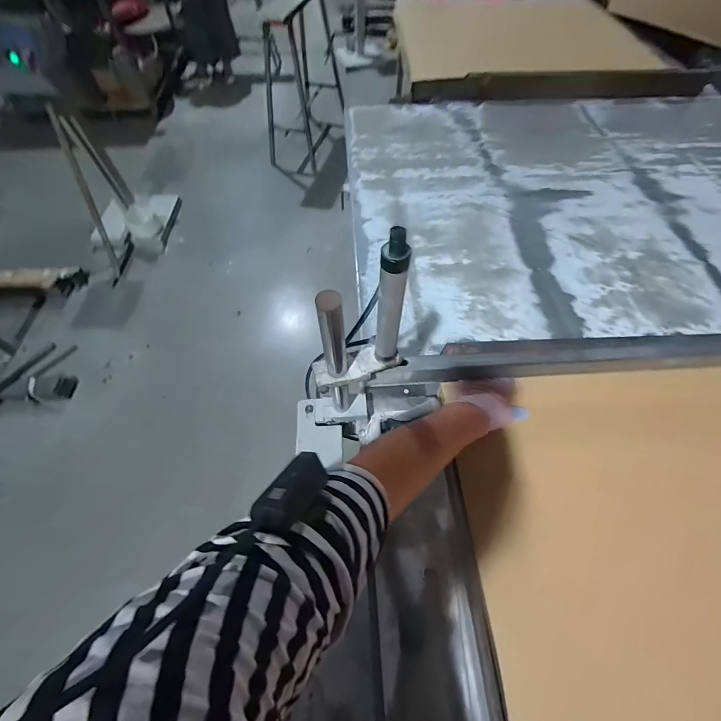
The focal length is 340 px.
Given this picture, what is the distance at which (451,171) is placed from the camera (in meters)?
1.061

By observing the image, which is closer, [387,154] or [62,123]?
[387,154]

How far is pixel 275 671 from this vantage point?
0.185 metres

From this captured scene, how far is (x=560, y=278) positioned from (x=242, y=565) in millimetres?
900

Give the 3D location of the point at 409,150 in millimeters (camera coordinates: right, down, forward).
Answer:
(166, -711, 1139)

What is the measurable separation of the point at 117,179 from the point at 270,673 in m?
2.440

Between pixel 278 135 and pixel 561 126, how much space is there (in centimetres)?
189.2

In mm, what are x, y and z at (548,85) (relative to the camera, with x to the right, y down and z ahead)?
(720, -1056, 1289)

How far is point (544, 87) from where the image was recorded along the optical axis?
129.6 cm

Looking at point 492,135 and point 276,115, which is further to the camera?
point 276,115

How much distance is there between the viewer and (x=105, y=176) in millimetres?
1791

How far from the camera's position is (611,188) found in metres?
1.007

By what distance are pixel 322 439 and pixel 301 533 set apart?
35.1cm

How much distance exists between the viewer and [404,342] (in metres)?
0.728

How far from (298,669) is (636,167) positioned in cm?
149.3

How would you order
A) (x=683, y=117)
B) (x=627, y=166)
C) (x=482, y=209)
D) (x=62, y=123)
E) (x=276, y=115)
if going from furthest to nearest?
(x=276, y=115) > (x=62, y=123) > (x=683, y=117) > (x=627, y=166) > (x=482, y=209)

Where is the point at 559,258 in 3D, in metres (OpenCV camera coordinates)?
(0.512, -0.262, 0.864)

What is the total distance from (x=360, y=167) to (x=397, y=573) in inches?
44.10

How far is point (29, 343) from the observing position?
6.163 feet

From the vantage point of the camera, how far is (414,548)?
533mm

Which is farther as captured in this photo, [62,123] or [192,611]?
[62,123]

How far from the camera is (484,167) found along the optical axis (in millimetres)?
1078

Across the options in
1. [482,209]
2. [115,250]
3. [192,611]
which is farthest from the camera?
[115,250]
